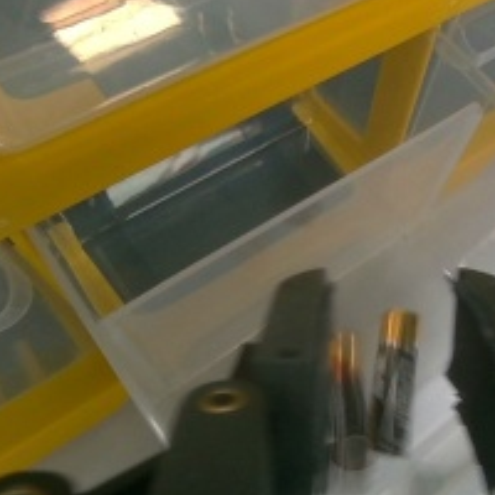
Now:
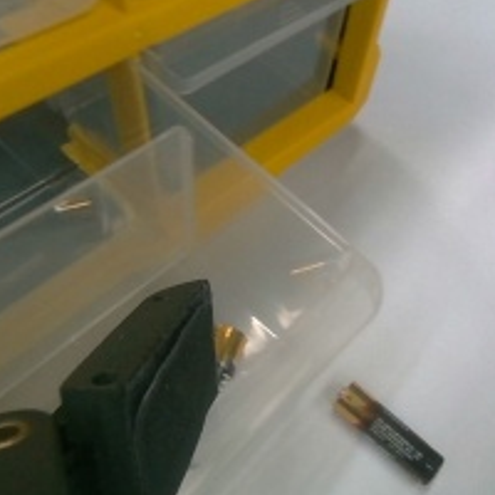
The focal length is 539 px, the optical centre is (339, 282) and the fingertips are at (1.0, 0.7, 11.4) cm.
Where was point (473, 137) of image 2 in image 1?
out of view
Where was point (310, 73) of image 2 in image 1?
out of view
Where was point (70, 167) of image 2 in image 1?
[300, 128]
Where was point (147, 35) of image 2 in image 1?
[461, 2]
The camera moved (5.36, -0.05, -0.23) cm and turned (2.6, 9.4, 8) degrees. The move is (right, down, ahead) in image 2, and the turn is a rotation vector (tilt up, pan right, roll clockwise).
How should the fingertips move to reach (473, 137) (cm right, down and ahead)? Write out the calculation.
In image 1: out of view, so can't triangulate
Depth ~ 32.8 cm
Right of the camera = (x - centre x) * depth / focal length = (473 - 339) * 32.8 / 539 = 8.2 cm
Down from the camera = (y - centre y) * depth / focal length = (137 - 282) * 32.8 / 539 = -8.8 cm
From the fingertips = (right, down, depth) - fingertips = (8.2, -8.8, 32.8) - (1.0, 0.7, 11.4) = (7.2, -9.5, 21.4) cm
Would closing now pinch that exact spot? no
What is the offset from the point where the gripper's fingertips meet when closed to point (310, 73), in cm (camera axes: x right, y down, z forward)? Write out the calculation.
In image 1: out of view, so can't triangulate
Depth ~ 25.8 cm
Right of the camera = (x - centre x) * depth / focal length = (310 - 339) * 25.8 / 539 = -1.4 cm
Down from the camera = (y - centre y) * depth / focal length = (73 - 282) * 25.8 / 539 = -10.0 cm
From the fingertips = (right, down, depth) - fingertips = (-1.4, -10.0, 25.8) - (1.0, 0.7, 11.4) = (-2.4, -10.7, 14.4) cm
Would closing now pinch that exact spot? no
